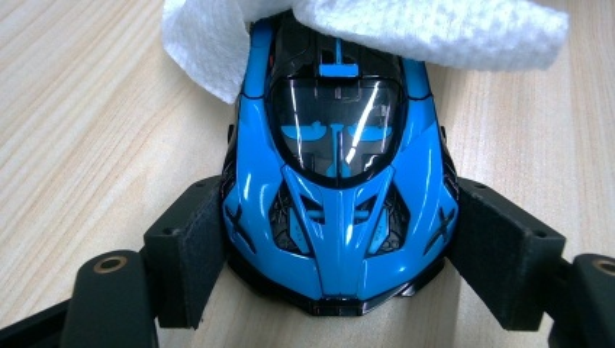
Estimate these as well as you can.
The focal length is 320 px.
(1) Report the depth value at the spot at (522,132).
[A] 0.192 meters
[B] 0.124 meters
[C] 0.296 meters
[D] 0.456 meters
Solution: [B] 0.124 meters
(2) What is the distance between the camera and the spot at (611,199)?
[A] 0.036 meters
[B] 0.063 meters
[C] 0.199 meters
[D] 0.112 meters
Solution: [D] 0.112 meters
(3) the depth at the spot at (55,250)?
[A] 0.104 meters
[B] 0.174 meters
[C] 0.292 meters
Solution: [A] 0.104 meters
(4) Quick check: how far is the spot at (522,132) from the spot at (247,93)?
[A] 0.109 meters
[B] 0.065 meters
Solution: [A] 0.109 meters
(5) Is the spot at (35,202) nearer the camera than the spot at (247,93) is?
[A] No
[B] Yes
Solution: [A] No
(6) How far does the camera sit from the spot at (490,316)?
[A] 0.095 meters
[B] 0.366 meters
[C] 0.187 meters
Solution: [A] 0.095 meters
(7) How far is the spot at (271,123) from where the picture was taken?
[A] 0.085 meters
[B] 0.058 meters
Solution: [A] 0.085 meters
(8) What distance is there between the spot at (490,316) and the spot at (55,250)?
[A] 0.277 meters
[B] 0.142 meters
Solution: [B] 0.142 meters
